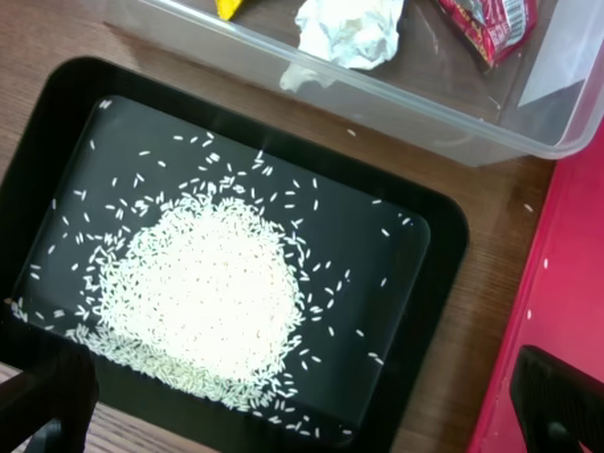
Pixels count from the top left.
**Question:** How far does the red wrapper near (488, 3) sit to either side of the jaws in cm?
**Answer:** right by 10.7 cm

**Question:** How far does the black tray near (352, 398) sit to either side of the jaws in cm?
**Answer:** right by 3.0 cm

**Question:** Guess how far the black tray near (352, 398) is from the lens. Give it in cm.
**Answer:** 28.4 cm

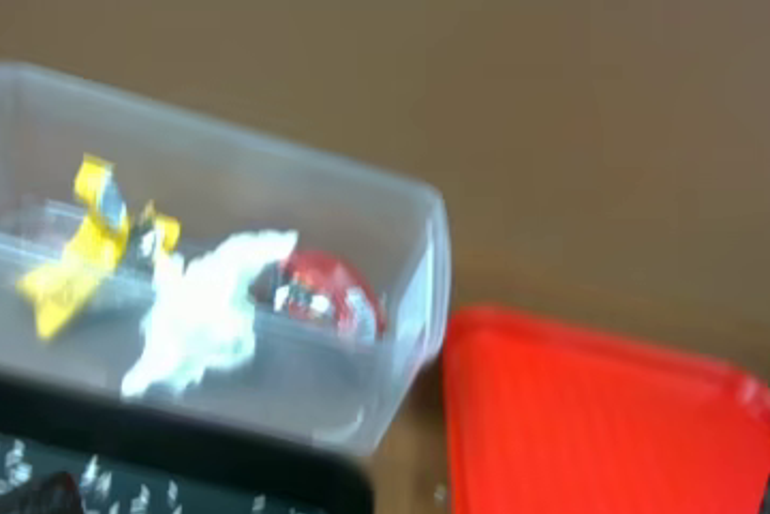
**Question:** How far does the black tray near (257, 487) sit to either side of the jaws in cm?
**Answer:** left by 8.7 cm

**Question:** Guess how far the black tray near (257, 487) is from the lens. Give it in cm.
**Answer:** 36.0 cm

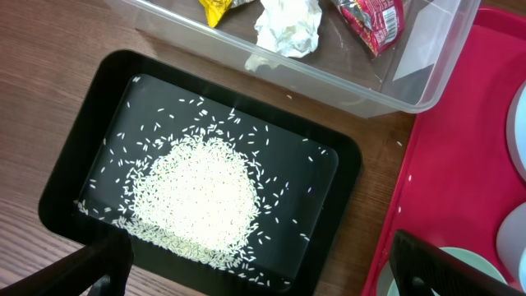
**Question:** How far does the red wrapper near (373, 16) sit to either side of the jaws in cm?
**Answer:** right by 10.5 cm

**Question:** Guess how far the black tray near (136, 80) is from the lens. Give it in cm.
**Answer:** 28.8 cm

